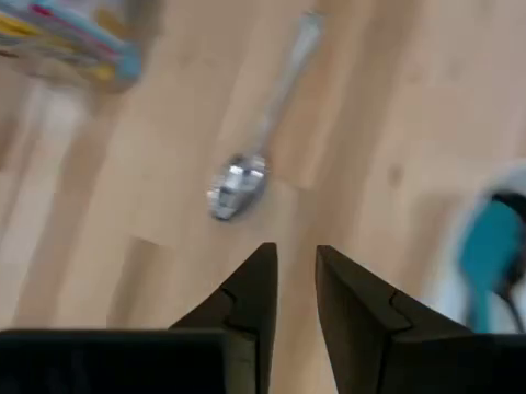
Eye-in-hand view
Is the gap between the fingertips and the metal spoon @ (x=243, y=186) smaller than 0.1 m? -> No.
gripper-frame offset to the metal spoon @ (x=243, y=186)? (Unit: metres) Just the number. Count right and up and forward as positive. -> (-0.027, -0.030, 0.160)
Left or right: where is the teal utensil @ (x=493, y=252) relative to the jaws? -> right
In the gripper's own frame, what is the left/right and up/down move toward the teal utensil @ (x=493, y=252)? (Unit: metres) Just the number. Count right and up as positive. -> (0.147, -0.064)
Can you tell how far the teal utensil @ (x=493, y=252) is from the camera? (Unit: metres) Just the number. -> 0.245
